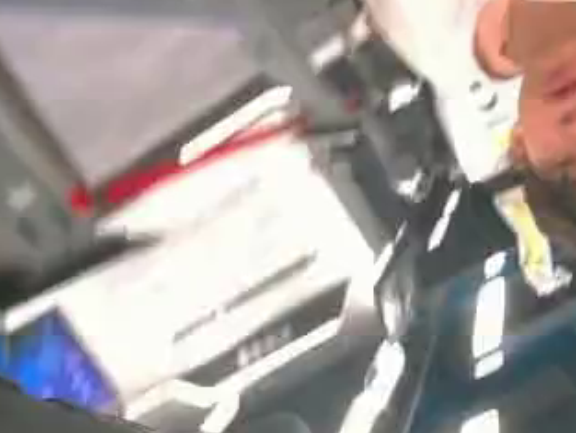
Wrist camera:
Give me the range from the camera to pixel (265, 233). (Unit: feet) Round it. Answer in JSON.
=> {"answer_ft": 23}
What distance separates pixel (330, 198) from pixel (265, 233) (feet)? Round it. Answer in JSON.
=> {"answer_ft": 2}
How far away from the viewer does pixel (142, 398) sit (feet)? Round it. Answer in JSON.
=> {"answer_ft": 25}
